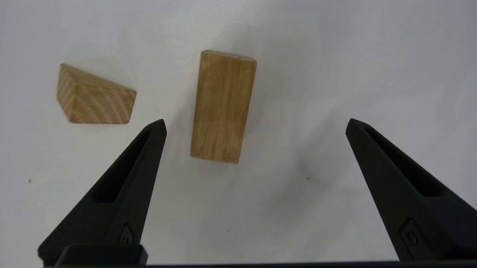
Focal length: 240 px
Query: What's the biggest dimension of the arched building block near (223, 106)?
Result: I'd put the arched building block near (223, 106) at 2.4 in.
Query: For my lab report, what is the width of the arched building block near (223, 106)?
Result: It's about 1.1 in across.
Query: Measure the straight-line distance from the arched building block near (223, 106) to the triangular building block near (93, 95).
Result: They're about 3.0 in apart.
